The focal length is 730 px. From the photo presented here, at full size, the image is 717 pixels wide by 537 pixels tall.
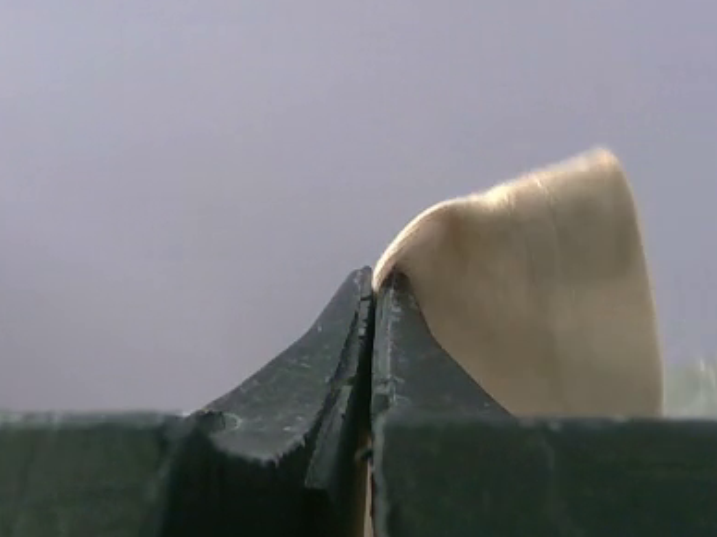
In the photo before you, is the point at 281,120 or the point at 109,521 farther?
the point at 281,120

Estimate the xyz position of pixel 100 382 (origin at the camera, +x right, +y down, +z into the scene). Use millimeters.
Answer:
(-363, 159, 1068)

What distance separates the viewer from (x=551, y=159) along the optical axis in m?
0.777

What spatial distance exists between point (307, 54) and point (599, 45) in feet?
0.992

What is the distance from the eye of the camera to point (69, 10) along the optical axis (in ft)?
2.530

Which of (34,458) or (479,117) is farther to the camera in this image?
(479,117)

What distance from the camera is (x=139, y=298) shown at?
0.974 m

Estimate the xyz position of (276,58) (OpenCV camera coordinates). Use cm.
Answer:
(-8.8, -22.5, 76.4)

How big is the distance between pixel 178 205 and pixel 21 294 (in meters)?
0.282

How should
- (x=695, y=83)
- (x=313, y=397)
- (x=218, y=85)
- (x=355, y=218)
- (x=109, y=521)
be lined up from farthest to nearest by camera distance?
1. (x=355, y=218)
2. (x=218, y=85)
3. (x=695, y=83)
4. (x=313, y=397)
5. (x=109, y=521)

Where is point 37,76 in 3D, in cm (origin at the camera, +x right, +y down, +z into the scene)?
(-36.1, -21.7, 82.2)

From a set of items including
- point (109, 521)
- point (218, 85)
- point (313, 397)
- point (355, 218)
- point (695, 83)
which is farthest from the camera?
point (355, 218)

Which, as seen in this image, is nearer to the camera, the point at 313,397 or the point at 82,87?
the point at 313,397

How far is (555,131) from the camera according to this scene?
2.490 ft

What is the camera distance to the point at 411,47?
2.409ft

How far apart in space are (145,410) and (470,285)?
101.2cm

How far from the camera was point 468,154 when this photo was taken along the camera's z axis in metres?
0.790

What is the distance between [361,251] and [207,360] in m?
0.284

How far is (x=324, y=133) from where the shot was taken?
2.636ft

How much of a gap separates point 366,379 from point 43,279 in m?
0.976

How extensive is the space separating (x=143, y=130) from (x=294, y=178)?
7.17 inches

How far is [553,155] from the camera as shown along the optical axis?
2.541 feet

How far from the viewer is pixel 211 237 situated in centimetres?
90.4
